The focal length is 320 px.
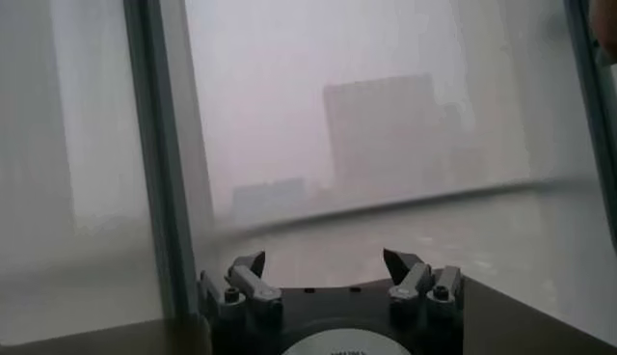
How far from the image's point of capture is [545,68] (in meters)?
0.937

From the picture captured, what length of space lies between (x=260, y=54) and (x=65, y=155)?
60.1cm

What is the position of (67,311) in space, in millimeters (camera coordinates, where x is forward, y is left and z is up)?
(817, 635, -332)

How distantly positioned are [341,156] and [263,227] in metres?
0.298

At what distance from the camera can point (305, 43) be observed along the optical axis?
0.915 m

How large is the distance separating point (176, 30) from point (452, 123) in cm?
83.4

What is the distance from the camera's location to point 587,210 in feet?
2.958

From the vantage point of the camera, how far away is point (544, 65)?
3.075 ft

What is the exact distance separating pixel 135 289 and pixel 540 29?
138.0 centimetres

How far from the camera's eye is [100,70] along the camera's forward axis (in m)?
0.863

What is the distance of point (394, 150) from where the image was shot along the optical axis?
91.3 cm

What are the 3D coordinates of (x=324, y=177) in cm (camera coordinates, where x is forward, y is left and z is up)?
(90.7, -3.8, 1.8)

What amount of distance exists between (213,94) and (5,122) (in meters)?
0.535

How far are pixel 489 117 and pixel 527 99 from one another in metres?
0.133

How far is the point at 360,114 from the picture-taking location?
0.917m

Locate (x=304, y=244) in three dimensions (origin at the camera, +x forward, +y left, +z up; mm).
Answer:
(893, 19, -171)

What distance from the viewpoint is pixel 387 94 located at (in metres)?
0.920

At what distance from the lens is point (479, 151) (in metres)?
0.916
